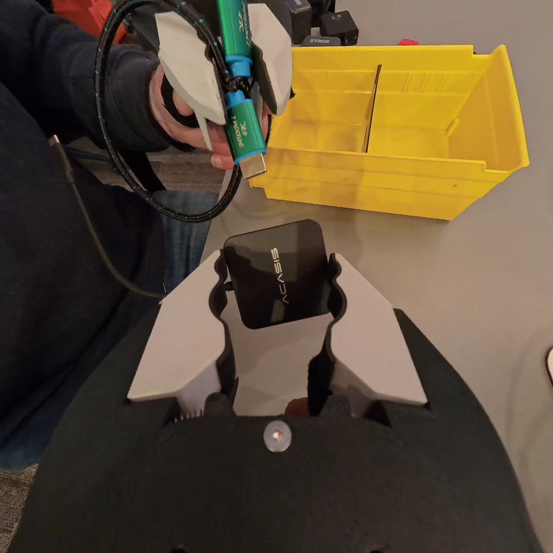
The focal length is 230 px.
(1) How much distance separates the camera from the spot at pixel 54,182 in cm?
Solution: 24.9 cm
(2) How much further from the lens than the spot at pixel 336,286 is the spot at pixel 439,126 in cm?
Solution: 27.9 cm
(3) Can you tell me which is farther away, the spot at pixel 146,345 or the spot at pixel 4,18?
Solution: the spot at pixel 4,18
(4) Please tell me the depth of the spot at pixel 301,336 as seen from the camera. Use cm.
Solution: 27.8 cm
(5) How far is the spot at pixel 54,182 to the spot at pixel 4,18 in cm?
Solution: 19.9 cm
